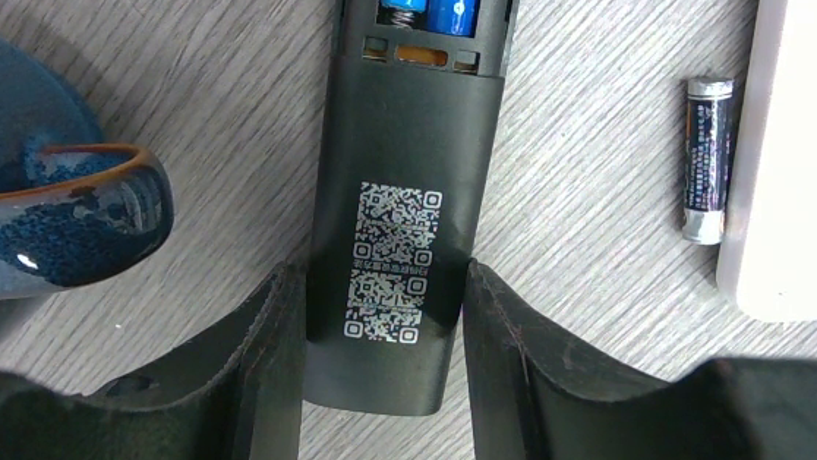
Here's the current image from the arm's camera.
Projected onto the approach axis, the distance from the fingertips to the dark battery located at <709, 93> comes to 2.5 centimeters.
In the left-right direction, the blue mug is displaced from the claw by 4.2 centimeters to the left.
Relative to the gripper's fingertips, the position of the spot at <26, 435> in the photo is lower.
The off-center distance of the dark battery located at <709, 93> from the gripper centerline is 7.7 centimeters to the right.
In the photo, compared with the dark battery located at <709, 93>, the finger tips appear lower.
